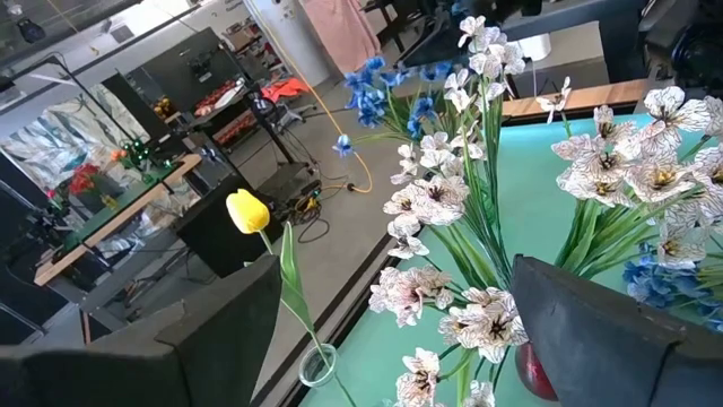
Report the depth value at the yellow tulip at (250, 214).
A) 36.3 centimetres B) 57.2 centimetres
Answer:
A)
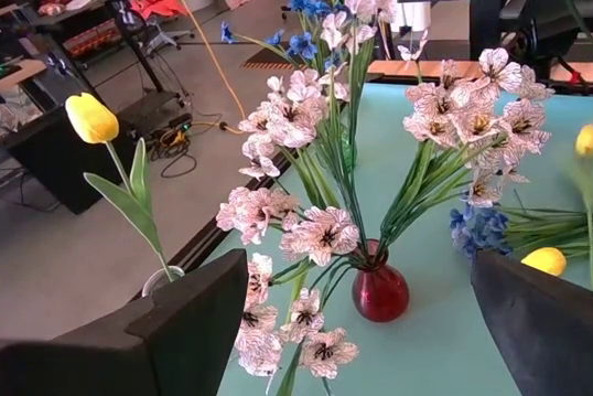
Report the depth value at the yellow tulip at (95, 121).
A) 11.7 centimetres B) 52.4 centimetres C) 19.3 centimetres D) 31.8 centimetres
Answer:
D)
